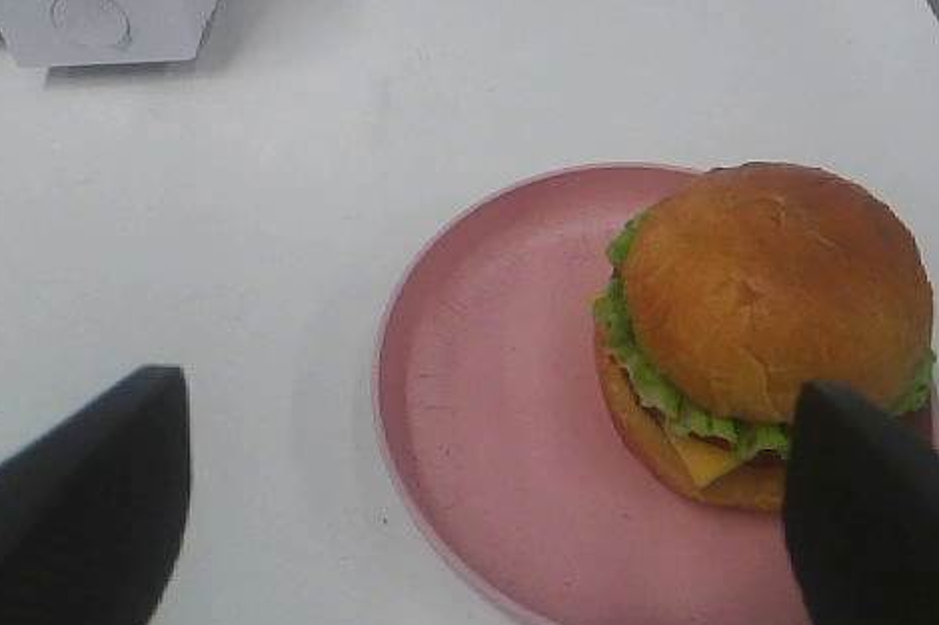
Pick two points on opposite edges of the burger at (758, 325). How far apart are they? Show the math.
Actual size ≈ 12.3 cm
Edges: (615, 426), (901, 225)
Size in pixels = sqrt((901 - 615)^2 + (426 - 225)^2) = 350 px
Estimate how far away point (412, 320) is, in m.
0.409
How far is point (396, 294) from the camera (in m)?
0.402
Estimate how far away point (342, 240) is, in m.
0.458
